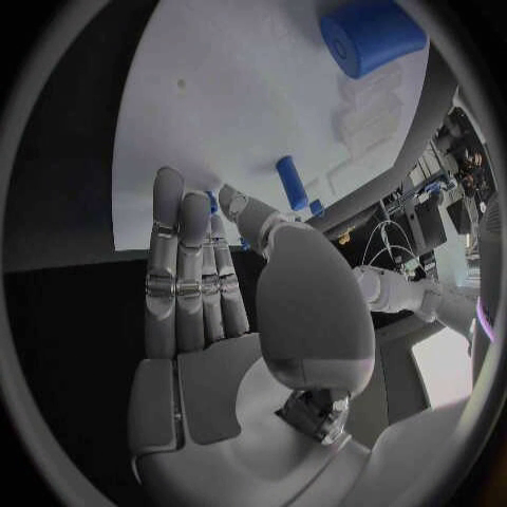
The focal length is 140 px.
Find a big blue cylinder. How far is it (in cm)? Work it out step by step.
Pixel: (298, 200)
Edge pixels: (282, 157), (301, 209)
Apparent span = sqrt((301 - 282)^2 + (209 - 157)^2) = 55 px
True span ≈ 4.0 cm
Depth = focal length * true span / apparent span = 140 * 4.0 / 55 = 10.2 cm
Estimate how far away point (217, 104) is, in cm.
6.1
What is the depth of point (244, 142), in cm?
9.1
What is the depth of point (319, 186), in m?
0.197
